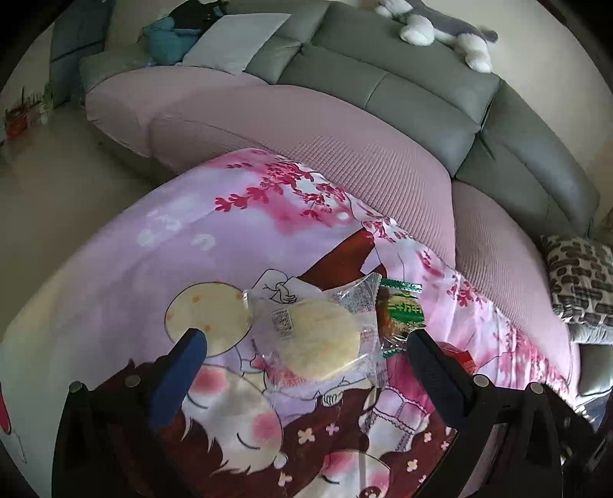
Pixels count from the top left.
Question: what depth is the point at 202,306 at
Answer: 16.2 cm

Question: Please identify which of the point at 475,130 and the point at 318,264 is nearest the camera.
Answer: The point at 318,264

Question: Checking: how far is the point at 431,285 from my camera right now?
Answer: 25.6 cm

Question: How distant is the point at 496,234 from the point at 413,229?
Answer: 33.3 cm

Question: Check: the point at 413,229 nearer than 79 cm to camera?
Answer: Yes

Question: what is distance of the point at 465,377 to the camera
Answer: 6.5 cm

